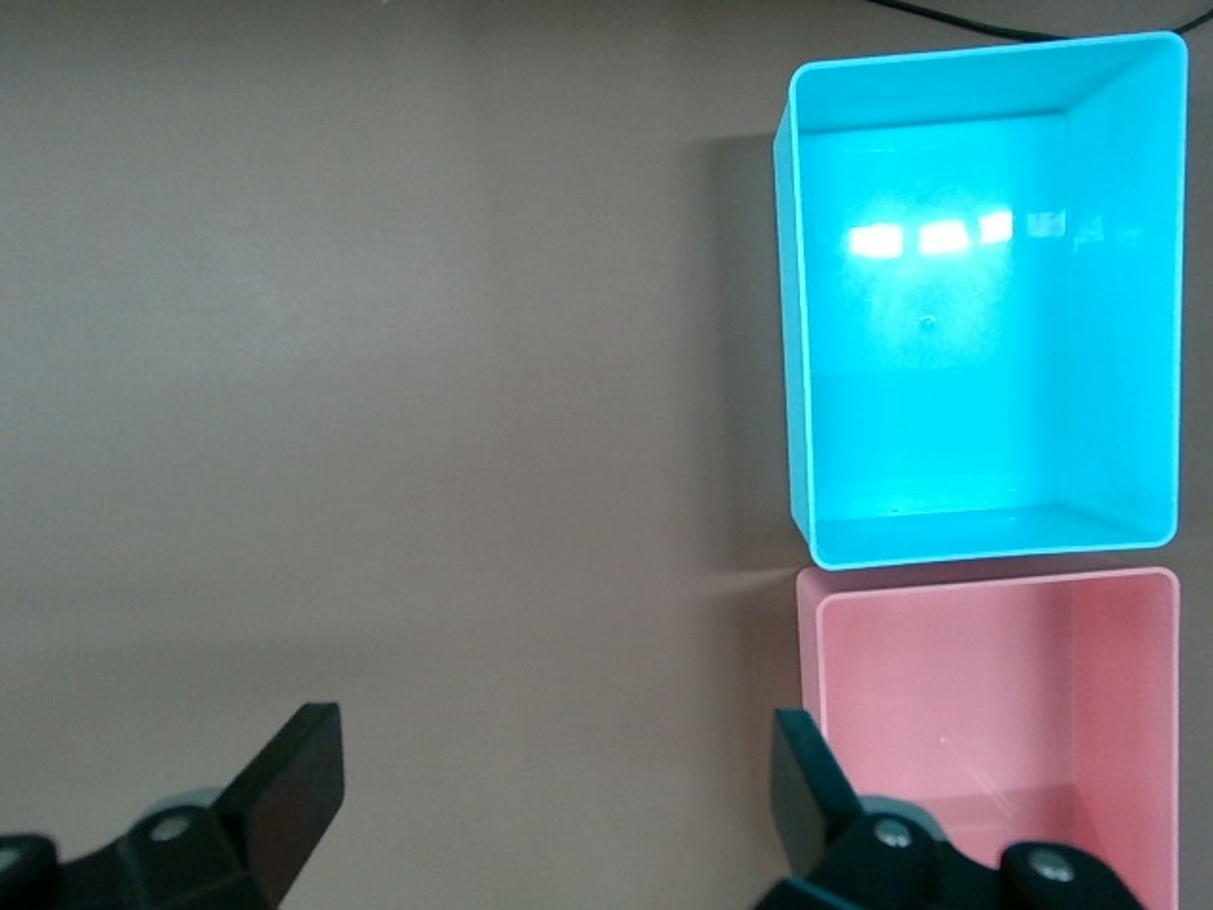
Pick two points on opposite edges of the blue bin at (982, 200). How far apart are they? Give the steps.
Actual span ≈ 32.3 cm
Edge pixels: (977, 50), (1002, 554)
Apparent span = √((1002 − 977)² + (554 − 50)²) = 505 px
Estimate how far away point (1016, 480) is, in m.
0.58
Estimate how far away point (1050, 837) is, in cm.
60.8
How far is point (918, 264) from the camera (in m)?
0.56
